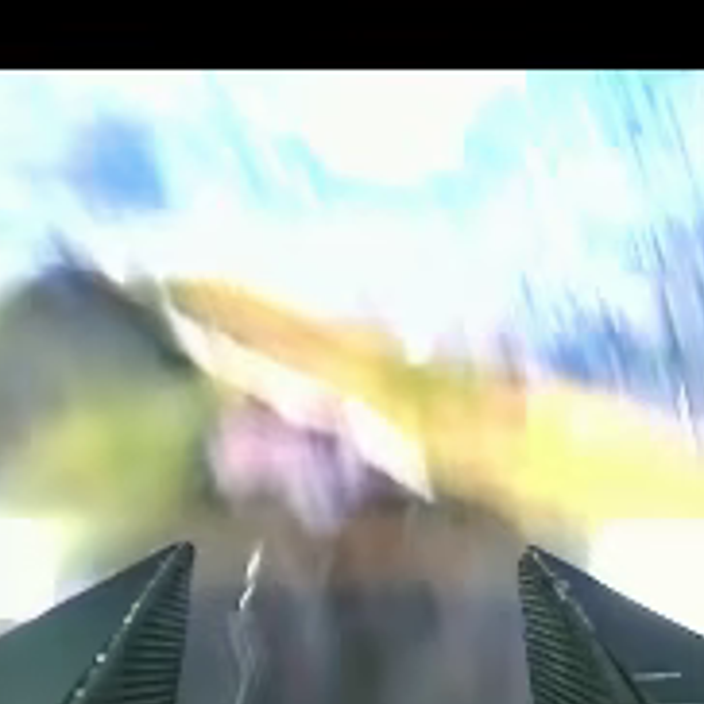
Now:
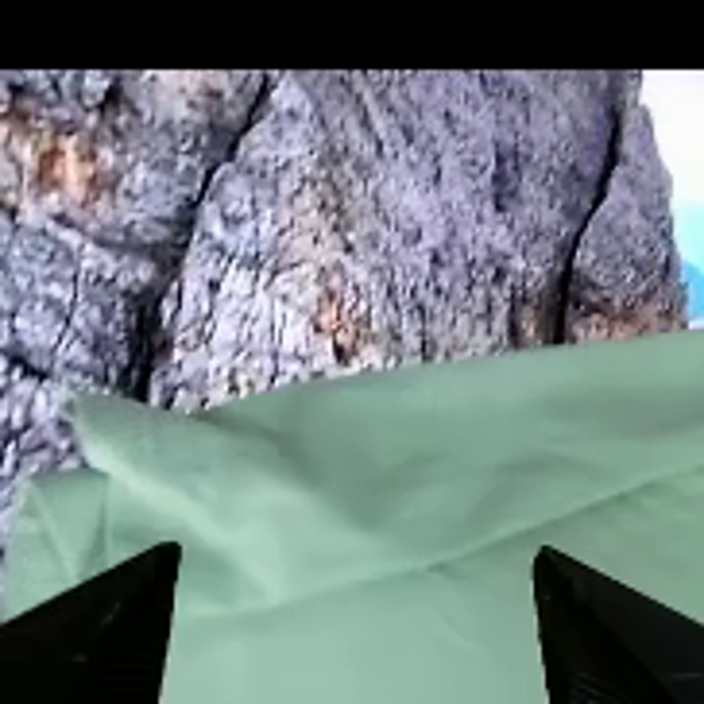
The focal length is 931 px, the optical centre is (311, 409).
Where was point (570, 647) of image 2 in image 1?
on the gripper
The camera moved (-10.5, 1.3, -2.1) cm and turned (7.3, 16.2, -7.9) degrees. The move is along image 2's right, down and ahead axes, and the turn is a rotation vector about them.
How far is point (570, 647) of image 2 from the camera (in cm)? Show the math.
In image 1: it moves with the camera, so can't triangulate
Depth ≈ 11.7 cm
